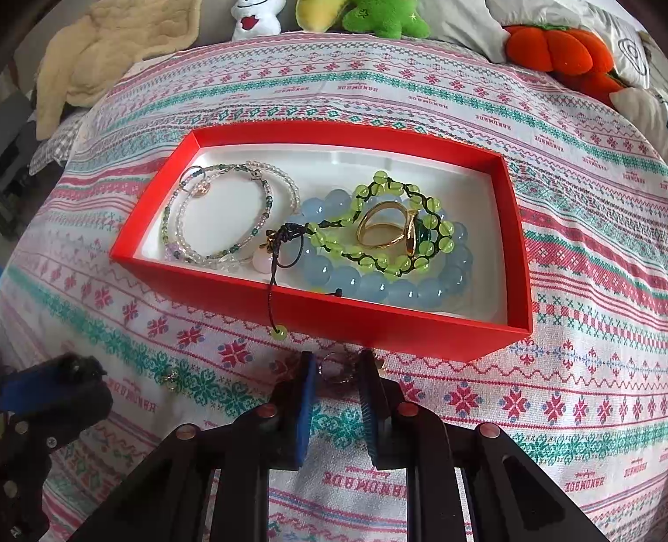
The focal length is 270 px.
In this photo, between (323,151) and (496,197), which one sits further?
(323,151)

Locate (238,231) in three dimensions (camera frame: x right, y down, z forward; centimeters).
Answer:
(-4.5, -1.9, 12.1)

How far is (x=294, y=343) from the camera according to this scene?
127 mm

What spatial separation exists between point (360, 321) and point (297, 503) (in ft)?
0.30

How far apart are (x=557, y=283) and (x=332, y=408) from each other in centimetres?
15.3

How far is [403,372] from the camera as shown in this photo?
0.12 meters

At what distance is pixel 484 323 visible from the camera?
73 millimetres

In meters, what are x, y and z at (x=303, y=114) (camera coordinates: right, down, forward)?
(-0.025, -0.130, 0.195)

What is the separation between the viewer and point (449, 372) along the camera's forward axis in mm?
114

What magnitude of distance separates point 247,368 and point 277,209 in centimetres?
7.8

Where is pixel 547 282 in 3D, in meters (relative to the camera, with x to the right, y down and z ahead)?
(0.133, 0.004, 0.129)

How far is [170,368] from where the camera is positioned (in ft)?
0.39

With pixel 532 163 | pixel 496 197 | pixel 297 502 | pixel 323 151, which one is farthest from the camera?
pixel 532 163

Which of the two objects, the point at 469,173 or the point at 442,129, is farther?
the point at 442,129

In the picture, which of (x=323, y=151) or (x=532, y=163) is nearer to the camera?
(x=323, y=151)

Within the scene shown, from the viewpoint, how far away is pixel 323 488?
91 mm

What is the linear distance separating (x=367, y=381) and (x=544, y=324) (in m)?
0.11

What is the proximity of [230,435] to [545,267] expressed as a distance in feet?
0.62

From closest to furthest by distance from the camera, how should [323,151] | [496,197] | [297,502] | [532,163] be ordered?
[297,502] < [496,197] < [323,151] < [532,163]

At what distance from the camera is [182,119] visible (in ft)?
0.72

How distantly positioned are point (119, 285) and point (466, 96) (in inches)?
14.29

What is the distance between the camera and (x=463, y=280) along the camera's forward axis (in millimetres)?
97

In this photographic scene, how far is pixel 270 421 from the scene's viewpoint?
7.2 cm
